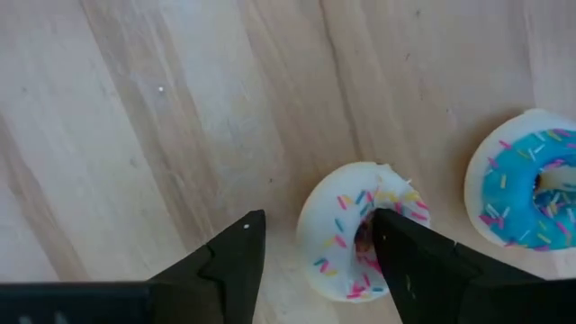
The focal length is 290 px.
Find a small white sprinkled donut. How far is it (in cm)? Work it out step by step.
Position in the image: (354, 236)
Endpoints: (319, 292), (393, 171)
Size in pixels = √((393 - 319)² + (292 - 171)²) = 142 px
Physical size ≈ 4.8 cm
Distance from the camera = focal length · physical size / size in pixels = 290 · 4.8 / 142 = 9.8 cm
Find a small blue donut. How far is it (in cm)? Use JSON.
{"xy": [527, 187], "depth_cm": 9.2}
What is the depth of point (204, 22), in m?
0.092
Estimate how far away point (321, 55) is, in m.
0.097
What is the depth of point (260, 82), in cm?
9.7
